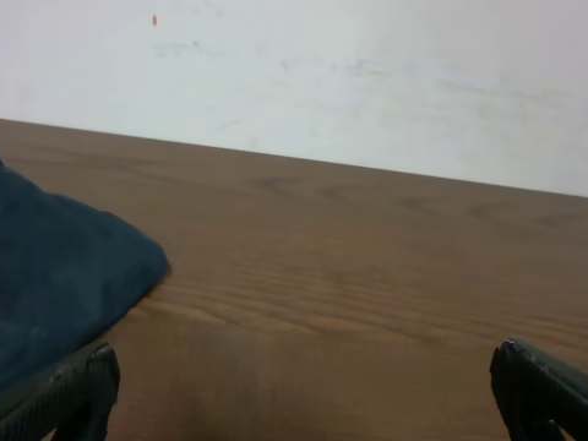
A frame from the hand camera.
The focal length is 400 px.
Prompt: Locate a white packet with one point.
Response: I can't find the white packet in this picture.

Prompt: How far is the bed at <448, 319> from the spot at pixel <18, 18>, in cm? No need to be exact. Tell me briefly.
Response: I'd need a view that shows the bed, and this one doesn't.

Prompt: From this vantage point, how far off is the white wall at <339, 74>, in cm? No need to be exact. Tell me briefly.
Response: Somewhere near 55 centimetres.

